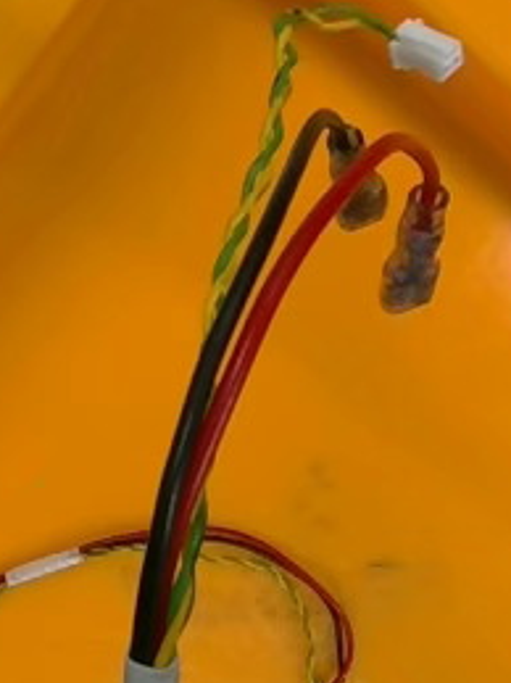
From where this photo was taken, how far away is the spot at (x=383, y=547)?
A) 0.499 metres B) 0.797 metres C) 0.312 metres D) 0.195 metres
C)
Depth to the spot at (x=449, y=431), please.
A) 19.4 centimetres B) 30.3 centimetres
B)
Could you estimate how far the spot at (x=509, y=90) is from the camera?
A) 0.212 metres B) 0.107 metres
A)
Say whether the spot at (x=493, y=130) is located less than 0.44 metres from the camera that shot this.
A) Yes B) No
A)
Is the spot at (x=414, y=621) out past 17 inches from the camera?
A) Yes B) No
B)
